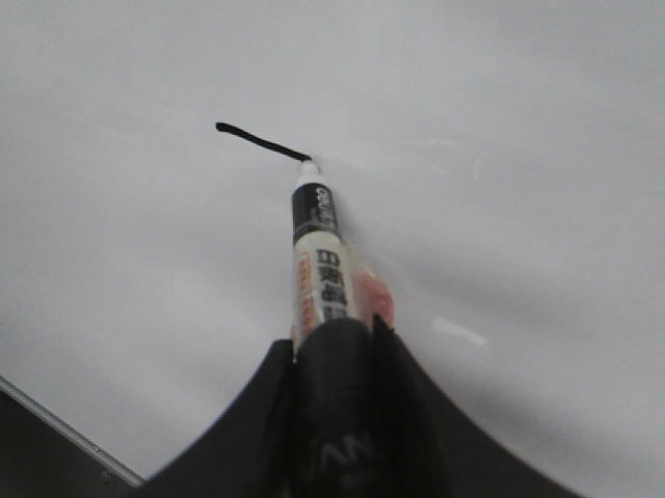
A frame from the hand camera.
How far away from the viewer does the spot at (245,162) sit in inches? ~8.3 in
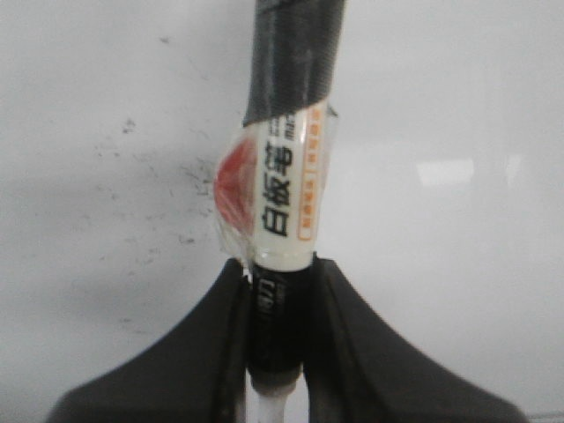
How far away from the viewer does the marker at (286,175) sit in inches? ~4.0 in
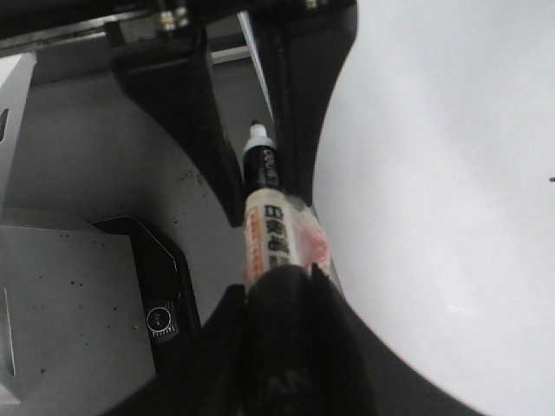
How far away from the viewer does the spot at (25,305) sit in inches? ~22.1 in
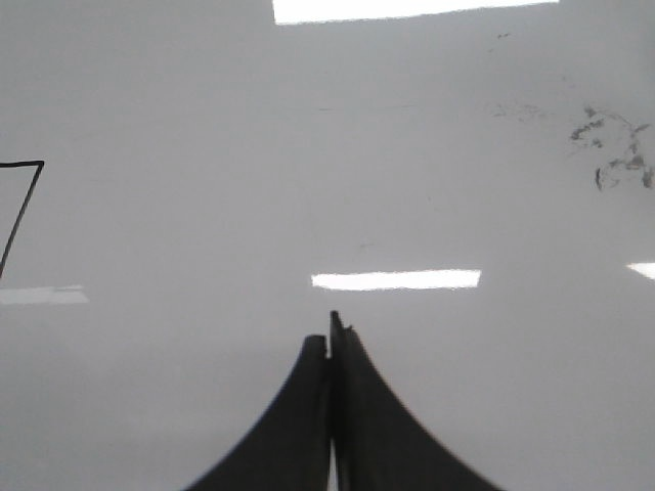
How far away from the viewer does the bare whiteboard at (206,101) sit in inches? ~14.4 in
